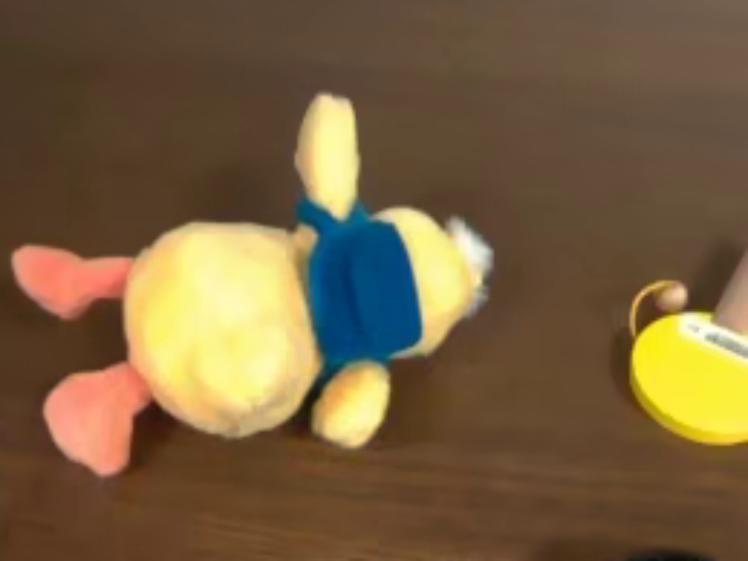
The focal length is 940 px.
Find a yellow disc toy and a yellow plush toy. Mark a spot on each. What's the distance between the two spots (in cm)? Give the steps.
Yellow disc toy: at (714, 380), depth: about 31.0 cm
Yellow plush toy: at (272, 313), depth: about 28.1 cm
Offset in the image plane: about 14.5 cm
Depth offset = 31.0 - 28.1 = 2.9 cm
Total distance = sqrt(offset in the image plane^2 + depth offset^2) = sqrt(14.5^2 + 2.9^2) = 14.8 cm
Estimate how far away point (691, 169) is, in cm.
42.3
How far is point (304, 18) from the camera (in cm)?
55.0
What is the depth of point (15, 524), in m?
0.278
